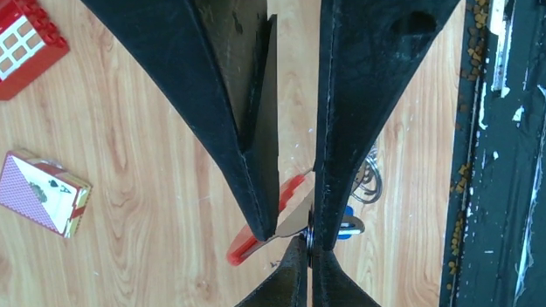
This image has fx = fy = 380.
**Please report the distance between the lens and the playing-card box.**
Maybe 41.4 cm.

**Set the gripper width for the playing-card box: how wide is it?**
I'd estimate 9.5 cm.

